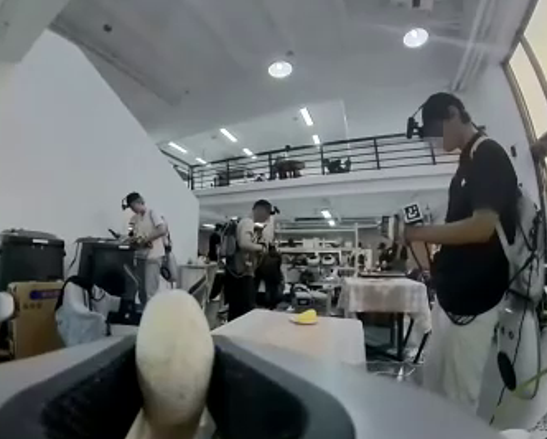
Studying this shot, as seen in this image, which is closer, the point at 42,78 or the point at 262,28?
the point at 42,78

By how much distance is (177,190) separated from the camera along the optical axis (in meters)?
4.125

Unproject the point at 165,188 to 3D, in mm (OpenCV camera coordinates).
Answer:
(-1735, -515, 3807)

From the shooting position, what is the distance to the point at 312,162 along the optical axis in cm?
633.7

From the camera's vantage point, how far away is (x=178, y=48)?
500.8 cm

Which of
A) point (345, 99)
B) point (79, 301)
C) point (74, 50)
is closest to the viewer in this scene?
point (79, 301)

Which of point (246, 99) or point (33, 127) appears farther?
point (246, 99)

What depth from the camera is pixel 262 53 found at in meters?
5.440

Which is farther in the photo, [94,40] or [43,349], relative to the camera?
[94,40]

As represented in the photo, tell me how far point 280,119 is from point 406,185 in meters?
3.794

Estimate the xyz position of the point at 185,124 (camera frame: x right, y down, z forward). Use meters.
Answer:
(-2.586, -3.001, 7.146)

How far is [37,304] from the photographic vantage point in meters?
1.148

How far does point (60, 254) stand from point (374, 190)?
569.5cm

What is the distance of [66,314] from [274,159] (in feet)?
20.798

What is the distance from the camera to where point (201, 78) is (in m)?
6.023

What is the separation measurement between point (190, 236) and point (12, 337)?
137.15 inches

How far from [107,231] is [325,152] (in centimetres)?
528.1

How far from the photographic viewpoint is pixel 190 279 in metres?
3.754

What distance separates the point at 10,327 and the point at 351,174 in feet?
19.816

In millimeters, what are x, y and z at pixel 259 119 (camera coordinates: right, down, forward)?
(-300, -2930, 7240)

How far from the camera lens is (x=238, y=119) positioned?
7.629m

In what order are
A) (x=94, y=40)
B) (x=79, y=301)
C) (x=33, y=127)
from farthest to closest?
1. (x=94, y=40)
2. (x=33, y=127)
3. (x=79, y=301)

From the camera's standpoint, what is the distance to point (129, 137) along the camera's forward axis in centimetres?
305.6
